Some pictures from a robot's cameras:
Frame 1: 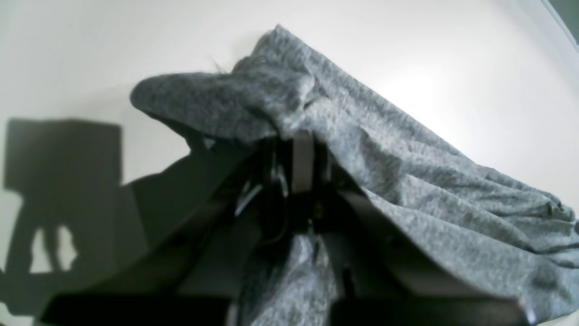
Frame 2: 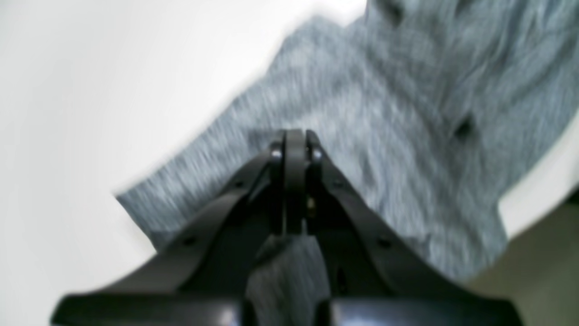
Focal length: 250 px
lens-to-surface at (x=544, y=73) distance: 0.152m
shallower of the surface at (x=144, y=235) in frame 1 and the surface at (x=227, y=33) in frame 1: The surface at (x=144, y=235) in frame 1
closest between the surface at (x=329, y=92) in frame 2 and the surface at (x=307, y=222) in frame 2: The surface at (x=307, y=222) in frame 2
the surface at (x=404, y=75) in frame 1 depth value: 0.255m
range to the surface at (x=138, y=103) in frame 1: 0.148m
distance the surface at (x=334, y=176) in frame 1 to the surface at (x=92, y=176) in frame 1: 0.131m
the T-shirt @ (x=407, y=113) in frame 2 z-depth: 0.158m
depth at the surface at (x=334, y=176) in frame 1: 0.093m
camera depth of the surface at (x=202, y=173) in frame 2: 0.153m
